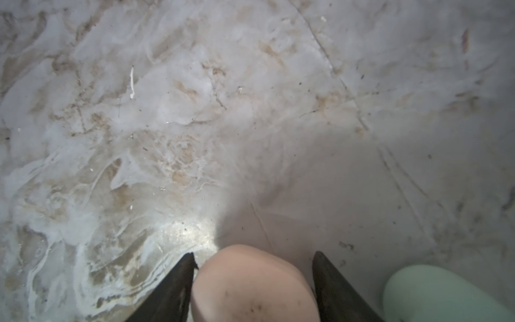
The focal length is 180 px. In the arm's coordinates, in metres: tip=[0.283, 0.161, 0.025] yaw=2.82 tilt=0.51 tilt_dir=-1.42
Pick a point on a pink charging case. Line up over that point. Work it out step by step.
Pink charging case: pixel (251, 287)
Spot straight below the gripper: (251, 262)
Offset right in the image ≈ 0.005 m
Offset up in the image ≈ 0.002 m
Image right, in the arm's axes = (cos(yaw), sin(yaw)) = (cos(2.82), sin(2.82)) = (-0.949, 0.316)
Image up, in the arm's axes = (-sin(yaw), cos(yaw)) = (-0.316, -0.949)
Move = offset right · image right + offset up · image up = 0.005 · (-0.949, 0.316) + 0.002 · (-0.316, -0.949) = (-0.005, 0.000) m
Goal = tip + move = (0.283, 0.161) + (-0.005, 0.000) = (0.278, 0.161) m
Length of the move = √((-0.005)² + 0.000²) = 0.005 m
Lined up before moving (within 0.02 m)? 0.005 < 0.02, so yes
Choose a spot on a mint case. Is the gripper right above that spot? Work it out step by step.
Mint case: pixel (440, 295)
Spot straight below the gripper: (251, 262)
Offset right in the image ≈ 0.077 m
Offset up in the image ≈ 0.001 m
Image right, in the arm's axes = (cos(yaw), sin(yaw)) = (cos(2.82), sin(2.82)) = (-0.949, 0.316)
Image up, in the arm's axes = (-sin(yaw), cos(yaw)) = (-0.316, -0.949)
Move = offset right · image right + offset up · image up = 0.077 · (-0.949, 0.316) + 0.001 · (-0.316, -0.949) = (-0.073, 0.023) m
Goal = tip + move = (0.283, 0.161) + (-0.073, 0.023) = (0.210, 0.184) m
Length of the move = √((-0.073)² + 0.023²) = 0.077 m
Lined up (within 0.02 m)? 0.077 ≥ 0.02, so no
